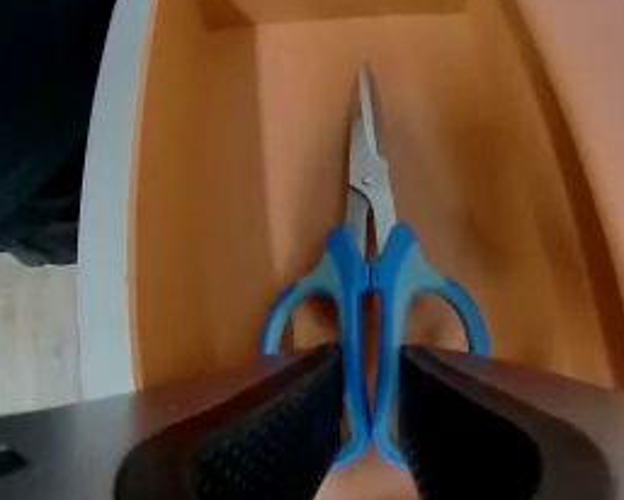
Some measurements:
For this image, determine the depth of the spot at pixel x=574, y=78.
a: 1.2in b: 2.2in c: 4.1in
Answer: c
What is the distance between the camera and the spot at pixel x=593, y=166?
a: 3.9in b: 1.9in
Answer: a
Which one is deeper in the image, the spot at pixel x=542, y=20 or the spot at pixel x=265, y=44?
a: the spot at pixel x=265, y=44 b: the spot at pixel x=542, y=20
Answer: a
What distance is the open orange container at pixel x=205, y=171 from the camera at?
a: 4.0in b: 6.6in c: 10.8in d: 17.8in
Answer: b
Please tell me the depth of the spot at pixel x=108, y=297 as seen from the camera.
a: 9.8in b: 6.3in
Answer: b
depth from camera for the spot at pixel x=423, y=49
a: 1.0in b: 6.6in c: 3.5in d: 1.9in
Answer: b
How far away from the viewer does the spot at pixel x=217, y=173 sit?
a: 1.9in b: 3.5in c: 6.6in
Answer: c
